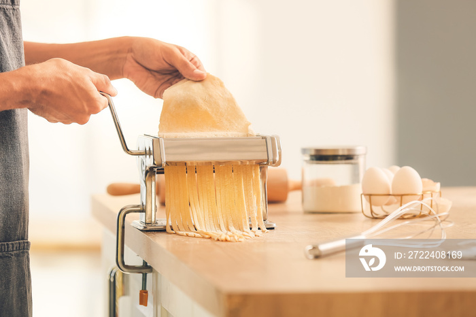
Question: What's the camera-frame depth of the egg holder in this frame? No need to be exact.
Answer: It's 1.4 m away.

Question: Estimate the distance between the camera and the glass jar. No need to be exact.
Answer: About 1.4 m.

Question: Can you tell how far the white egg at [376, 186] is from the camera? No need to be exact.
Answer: Around 1.3 m.

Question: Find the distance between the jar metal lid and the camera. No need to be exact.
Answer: 1.4 m.

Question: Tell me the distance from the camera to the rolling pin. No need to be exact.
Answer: It's roughly 1.5 m from the lens.

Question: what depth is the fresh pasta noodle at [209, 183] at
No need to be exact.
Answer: It's about 1.2 m away.

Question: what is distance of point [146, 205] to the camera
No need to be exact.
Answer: It's about 1.2 m away.

